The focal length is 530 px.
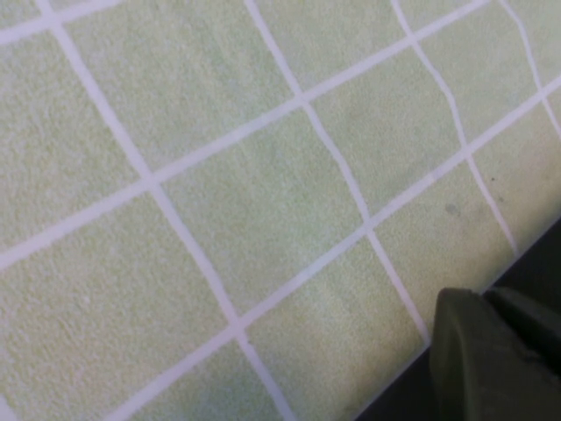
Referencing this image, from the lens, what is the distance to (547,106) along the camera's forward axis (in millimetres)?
195

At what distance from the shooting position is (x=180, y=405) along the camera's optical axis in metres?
0.117

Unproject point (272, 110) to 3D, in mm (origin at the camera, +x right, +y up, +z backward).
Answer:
(-1, 28, -138)

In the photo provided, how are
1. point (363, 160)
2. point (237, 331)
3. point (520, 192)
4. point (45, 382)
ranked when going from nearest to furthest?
point (45, 382) < point (237, 331) < point (363, 160) < point (520, 192)

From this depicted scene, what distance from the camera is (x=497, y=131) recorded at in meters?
0.180

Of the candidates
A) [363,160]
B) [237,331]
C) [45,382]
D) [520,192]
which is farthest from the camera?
[520,192]

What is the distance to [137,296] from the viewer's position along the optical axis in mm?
115

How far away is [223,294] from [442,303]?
49mm

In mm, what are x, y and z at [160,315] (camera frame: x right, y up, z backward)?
(-26, -21, -117)

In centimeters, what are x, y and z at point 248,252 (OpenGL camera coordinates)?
(-0.7, -0.8, -12.9)

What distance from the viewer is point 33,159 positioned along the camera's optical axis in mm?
110

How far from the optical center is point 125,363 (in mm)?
112

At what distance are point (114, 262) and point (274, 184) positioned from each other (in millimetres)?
44

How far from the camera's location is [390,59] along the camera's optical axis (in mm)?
160

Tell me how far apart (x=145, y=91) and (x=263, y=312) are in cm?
5.9

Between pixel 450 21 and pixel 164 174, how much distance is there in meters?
0.112

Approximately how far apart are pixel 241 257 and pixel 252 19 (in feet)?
0.205

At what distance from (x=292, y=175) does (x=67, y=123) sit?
0.180 feet

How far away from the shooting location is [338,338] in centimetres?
14.0

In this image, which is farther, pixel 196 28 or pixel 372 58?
pixel 372 58

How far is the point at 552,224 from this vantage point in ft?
0.613

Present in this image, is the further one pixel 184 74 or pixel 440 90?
pixel 440 90

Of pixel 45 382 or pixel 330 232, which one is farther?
pixel 330 232
